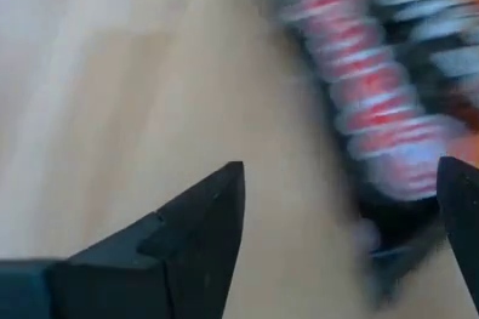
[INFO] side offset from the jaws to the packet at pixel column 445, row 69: right: 1.6 in
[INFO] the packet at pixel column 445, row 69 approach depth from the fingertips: 1.6 in
